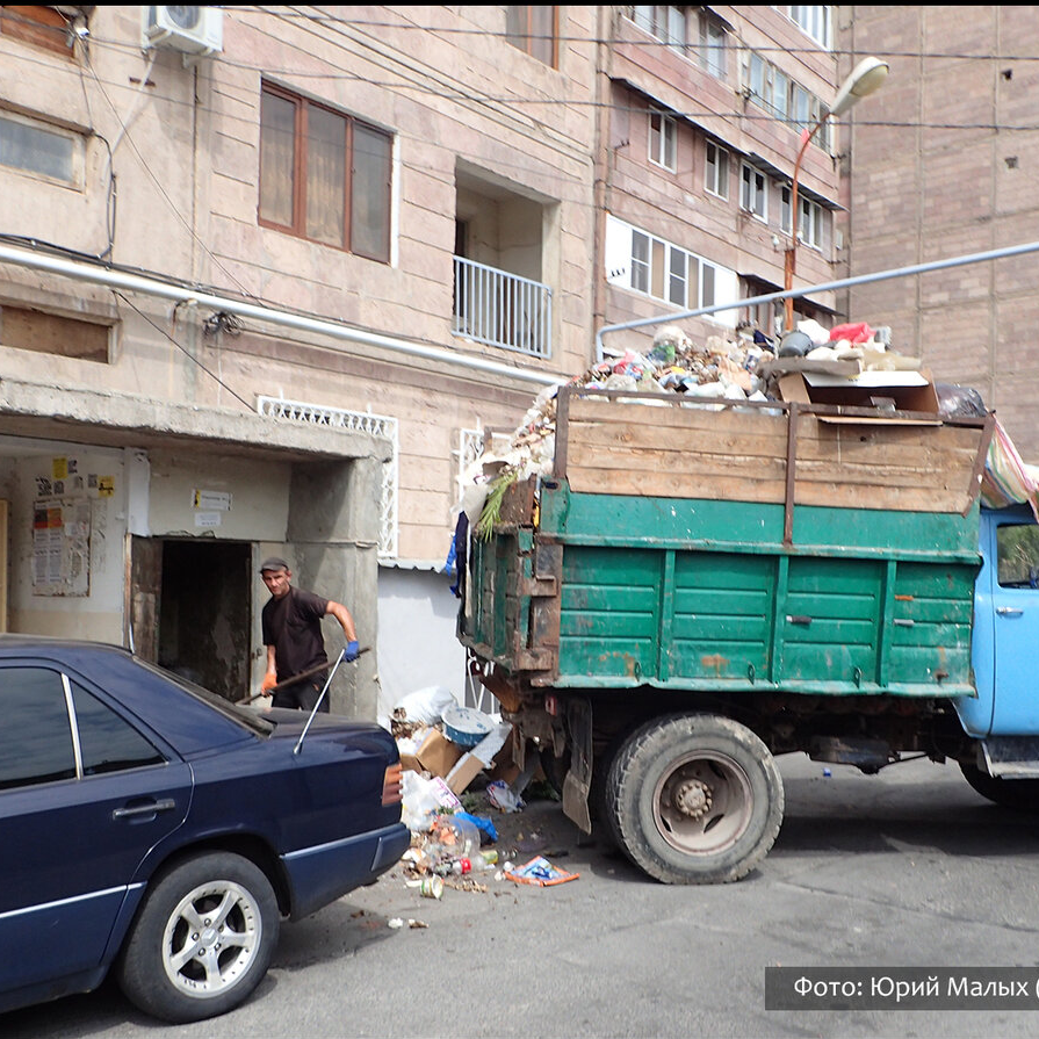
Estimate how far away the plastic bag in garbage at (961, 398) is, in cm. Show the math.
Edge pixels: (937, 401), (984, 401)
Real span ~ 29.5 cm
Apparent span = 984 - 937 = 47 px
Focal length ~ 1080 px
Distance = focal length * real span / apparent span = 1080 * 29.5 / 47 = 677.9 cm
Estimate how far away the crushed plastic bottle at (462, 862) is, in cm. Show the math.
Edge pixels: (434, 869), (497, 859)
Real span ~ 37.8 cm
Apparent span = sqrt((497 - 434)**2 + (869 - 859)**2) = 64 px
Distance = focal length * real span / apparent span = 1080 * 37.8 / 64 = 637.9 cm
